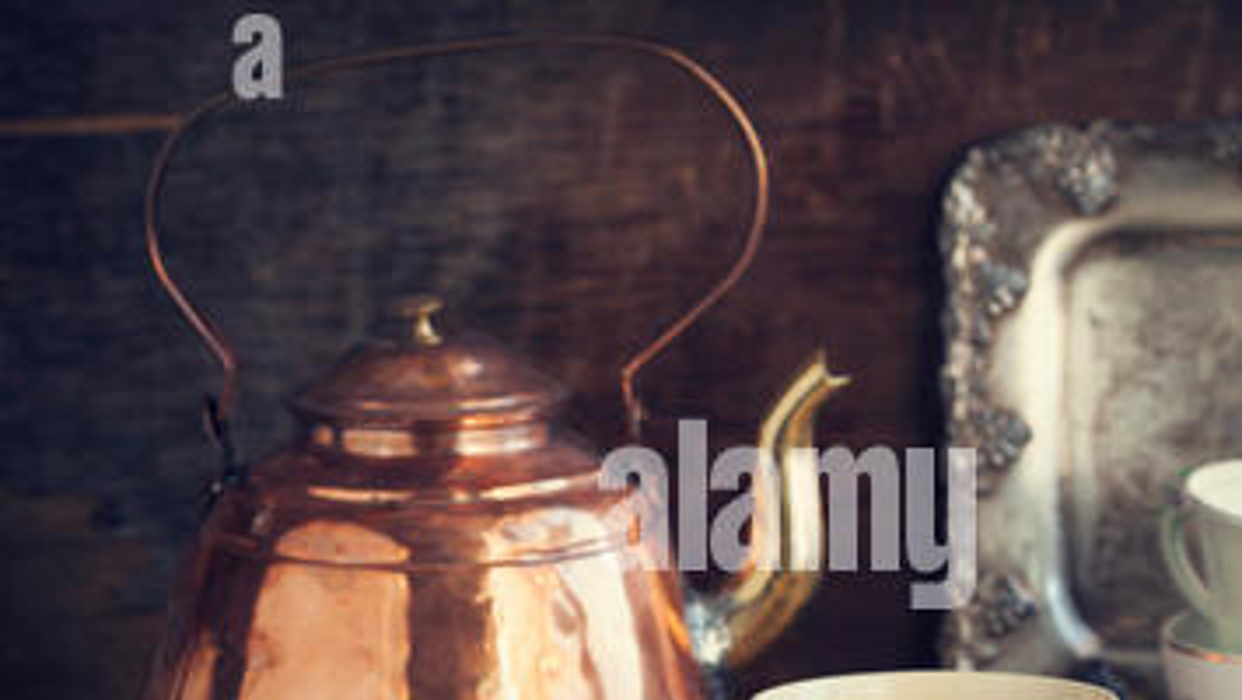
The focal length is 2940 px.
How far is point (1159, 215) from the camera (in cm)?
103.7
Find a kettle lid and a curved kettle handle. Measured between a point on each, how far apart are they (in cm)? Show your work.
Kettle lid: pixel (428, 379), depth ≈ 91.2 cm
Curved kettle handle: pixel (453, 50), depth ≈ 96.1 cm
Difference across the image ≈ 11.1 cm
Depth difference = 96.1 - 91.2 = 4.9 cm
Total distance = sqrt(difference across the image^2 + depth difference^2) = sqrt(11.1^2 + 4.9^2) = 12.1 cm
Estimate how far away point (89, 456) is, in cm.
108.5
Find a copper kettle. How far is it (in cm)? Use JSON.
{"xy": [463, 617], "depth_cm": 88.7}
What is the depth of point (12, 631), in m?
1.092
